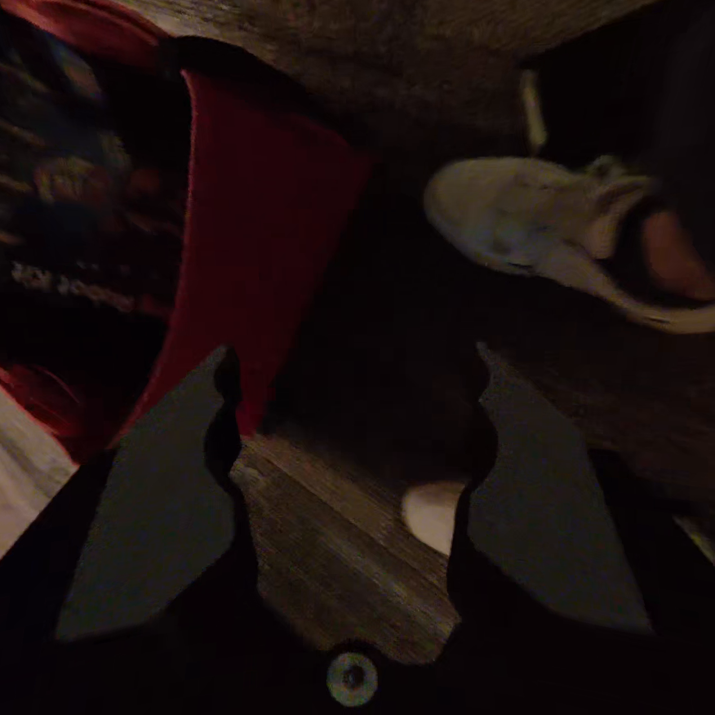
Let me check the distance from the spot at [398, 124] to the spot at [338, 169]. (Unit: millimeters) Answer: ~106 millimetres.
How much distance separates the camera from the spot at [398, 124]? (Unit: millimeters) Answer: ~546 millimetres.
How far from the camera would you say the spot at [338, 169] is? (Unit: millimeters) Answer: ~500 millimetres.
